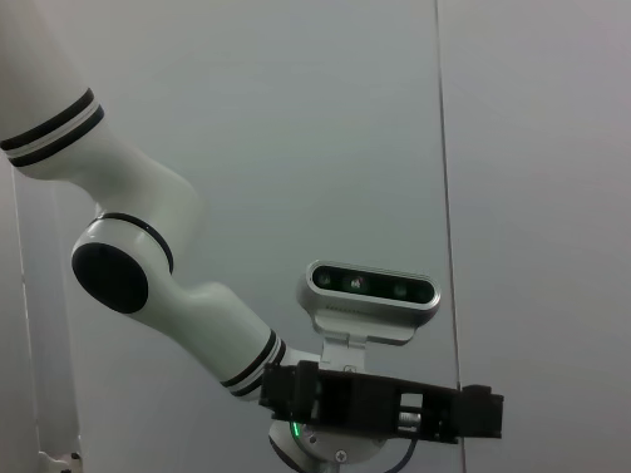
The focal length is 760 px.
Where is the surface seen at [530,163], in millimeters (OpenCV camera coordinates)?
(214, -73, 771)

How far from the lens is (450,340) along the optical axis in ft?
2.582

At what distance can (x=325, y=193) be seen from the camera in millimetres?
777

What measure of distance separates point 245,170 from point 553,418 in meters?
0.408

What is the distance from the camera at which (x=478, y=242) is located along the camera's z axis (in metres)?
0.777

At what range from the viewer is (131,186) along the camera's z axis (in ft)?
1.689

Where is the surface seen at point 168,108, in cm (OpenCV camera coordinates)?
(-14.9, -13.0, 77.4)

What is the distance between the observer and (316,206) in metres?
0.778

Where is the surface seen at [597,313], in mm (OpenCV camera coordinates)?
(286, 78, 780)

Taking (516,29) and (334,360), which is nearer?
(334,360)

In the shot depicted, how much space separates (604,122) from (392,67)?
0.709 ft

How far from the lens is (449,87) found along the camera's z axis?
76.6 cm

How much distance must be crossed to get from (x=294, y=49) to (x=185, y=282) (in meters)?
0.264

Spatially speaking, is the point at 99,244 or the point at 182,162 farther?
the point at 182,162

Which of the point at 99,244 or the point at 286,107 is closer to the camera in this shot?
the point at 99,244

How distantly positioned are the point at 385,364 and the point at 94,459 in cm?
32.8

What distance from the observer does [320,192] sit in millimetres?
777

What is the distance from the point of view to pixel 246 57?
76.7cm

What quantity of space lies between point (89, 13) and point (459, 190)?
0.413 metres

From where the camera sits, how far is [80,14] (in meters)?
0.775

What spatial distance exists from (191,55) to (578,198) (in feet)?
1.358
